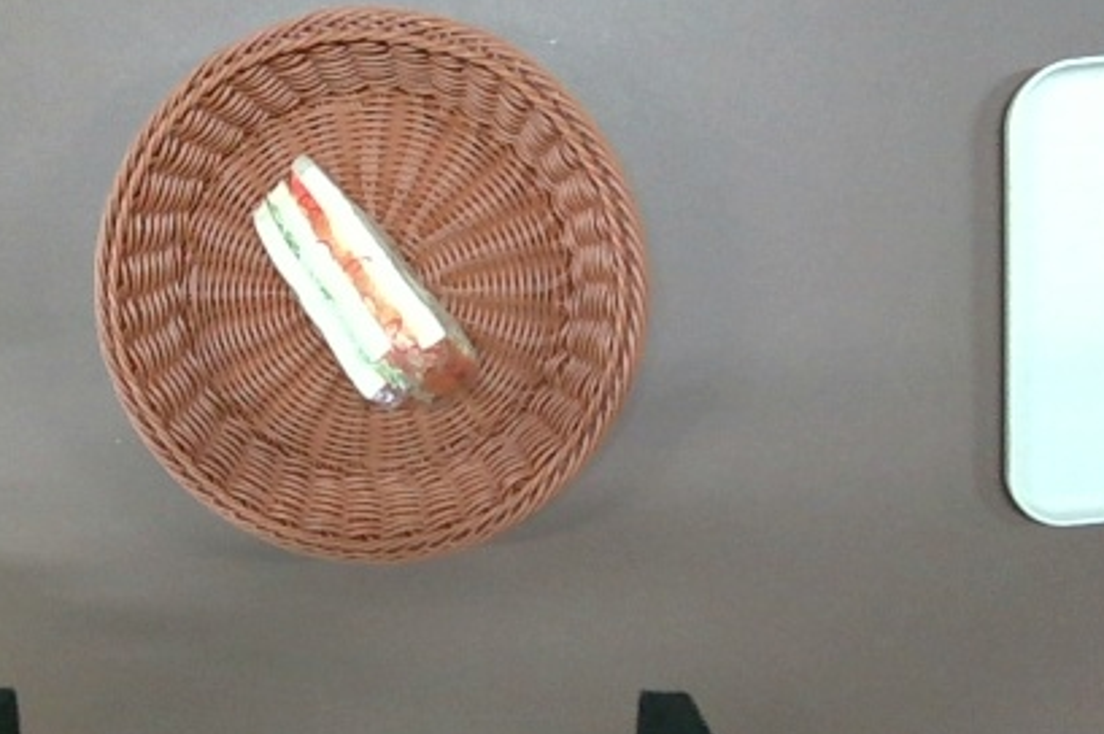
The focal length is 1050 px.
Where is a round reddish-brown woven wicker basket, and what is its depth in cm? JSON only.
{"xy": [481, 168], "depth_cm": 57.8}
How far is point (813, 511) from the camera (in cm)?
62.3
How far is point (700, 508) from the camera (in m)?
0.625
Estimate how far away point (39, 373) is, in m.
0.625
